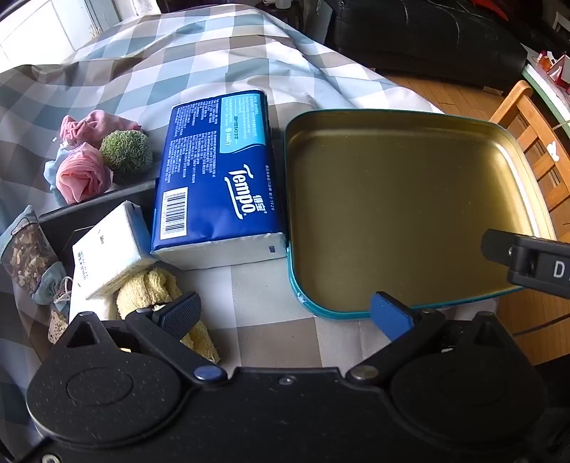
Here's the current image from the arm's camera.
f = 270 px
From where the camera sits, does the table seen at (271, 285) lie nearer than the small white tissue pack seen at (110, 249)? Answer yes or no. No.
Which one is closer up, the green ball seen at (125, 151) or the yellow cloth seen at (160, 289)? The yellow cloth.
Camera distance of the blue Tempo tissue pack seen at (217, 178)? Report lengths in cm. 18.8 cm.
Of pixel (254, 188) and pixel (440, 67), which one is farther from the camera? Pixel (440, 67).
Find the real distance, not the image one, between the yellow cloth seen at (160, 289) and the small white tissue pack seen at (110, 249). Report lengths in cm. 4.9 cm.
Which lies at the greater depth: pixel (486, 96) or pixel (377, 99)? Pixel (486, 96).
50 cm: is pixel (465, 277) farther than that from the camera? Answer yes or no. No.
